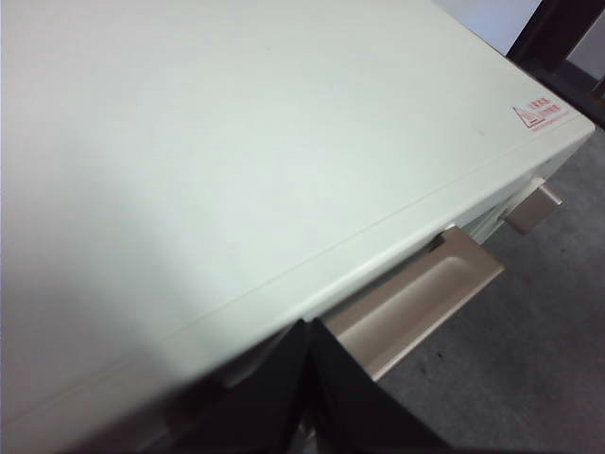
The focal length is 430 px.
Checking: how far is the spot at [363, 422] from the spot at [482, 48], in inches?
roughly 10.3 in
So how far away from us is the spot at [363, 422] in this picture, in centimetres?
roughly 7.1 cm
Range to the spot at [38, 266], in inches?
roughly 4.3 in
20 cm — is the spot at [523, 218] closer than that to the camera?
no
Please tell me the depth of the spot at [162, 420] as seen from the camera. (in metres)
roughly 0.110 m
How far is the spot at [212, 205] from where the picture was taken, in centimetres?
roughly 13.2 cm
